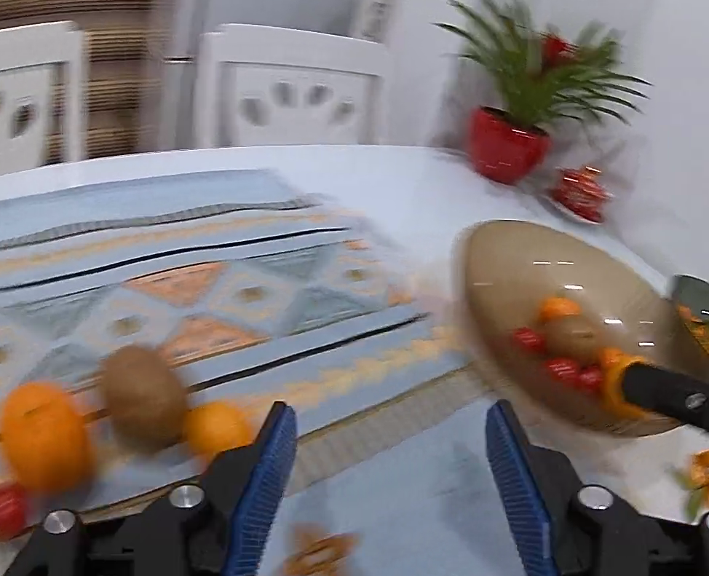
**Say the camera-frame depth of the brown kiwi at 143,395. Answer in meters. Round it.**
The camera is 0.21 m from the brown kiwi at 143,395.

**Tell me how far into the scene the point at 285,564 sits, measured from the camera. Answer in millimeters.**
191 mm, roughly.

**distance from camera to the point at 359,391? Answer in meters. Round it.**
It's 0.30 m away.

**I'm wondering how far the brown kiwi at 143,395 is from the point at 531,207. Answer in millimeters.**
Roughly 690 mm in a straight line.

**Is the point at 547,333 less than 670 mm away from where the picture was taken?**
yes

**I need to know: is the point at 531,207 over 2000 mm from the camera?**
no

